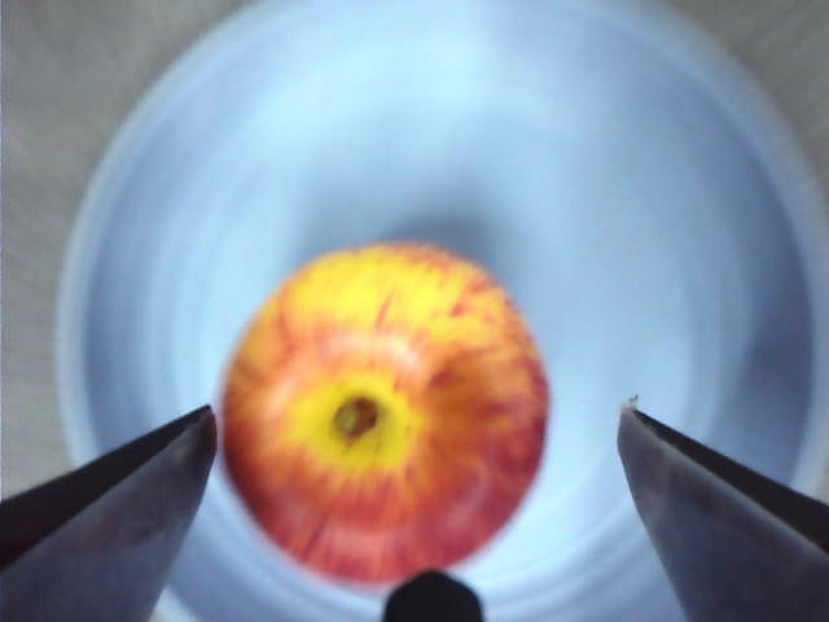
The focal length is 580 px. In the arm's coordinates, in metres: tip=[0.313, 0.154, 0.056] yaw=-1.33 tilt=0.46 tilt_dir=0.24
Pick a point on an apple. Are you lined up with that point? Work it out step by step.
Apple: pixel (384, 408)
Spot straight below the gripper: (424, 422)
Error right in the picture ≈ -0.007 m
Error up in the picture ≈ 0.005 m
Picture right, in the arm's axes = (cos(yaw), sin(yaw)) = (cos(-1.33), sin(-1.33)) = (0.238, -0.971)
Picture up, in the arm's axes = (-sin(yaw), cos(yaw)) = (0.971, 0.238)
Move = error right × picture right + error up × picture up = -0.007 × (0.238, -0.971) + 0.005 × (0.971, 0.238) = (0.003, 0.008) m
New position = tip + move = (0.313, 0.154) + (0.003, 0.008) = (0.316, 0.162) m
Length of the move = √(0.003² + 0.008²) = 0.009 m
Lined up (within 0.02 m)? 0.009 < 0.02, so yes
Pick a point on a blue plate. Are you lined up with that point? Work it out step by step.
Blue plate: pixel (622, 169)
Spot straight below the gripper: (424, 422)
Error right in the picture ≈ 0.059 m
Error up in the picture ≈ 0.072 m
Picture right, in the arm's axes = (cos(yaw), sin(yaw)) = (cos(-1.33), sin(-1.33)) = (0.238, -0.971)
Picture up, in the arm's axes = (-sin(yaw), cos(yaw)) = (0.971, 0.238)
Move = error right × picture right + error up × picture up = 0.059 × (0.238, -0.971) + 0.072 × (0.971, 0.238) = (0.084, -0.040) m
New position = tip + move = (0.313, 0.154) + (0.084, -0.040) = (0.397, 0.114) m
Length of the move = √(0.084² + (-0.040)²) = 0.093 m
Lined up (within 0.02 m)? 0.093 ≥ 0.02, so no
